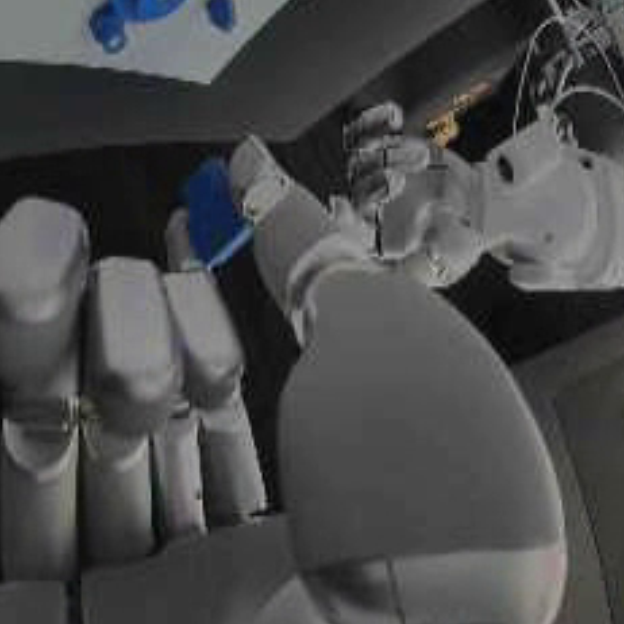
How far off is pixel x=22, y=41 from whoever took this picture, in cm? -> 14.4 cm.
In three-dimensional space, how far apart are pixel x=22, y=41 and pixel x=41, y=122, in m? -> 0.093 m.
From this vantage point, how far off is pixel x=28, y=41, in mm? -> 147 mm.
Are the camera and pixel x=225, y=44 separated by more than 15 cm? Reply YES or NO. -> YES.
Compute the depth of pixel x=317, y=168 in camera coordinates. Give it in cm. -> 166.8 cm.
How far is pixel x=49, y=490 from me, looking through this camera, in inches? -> 2.7 in.
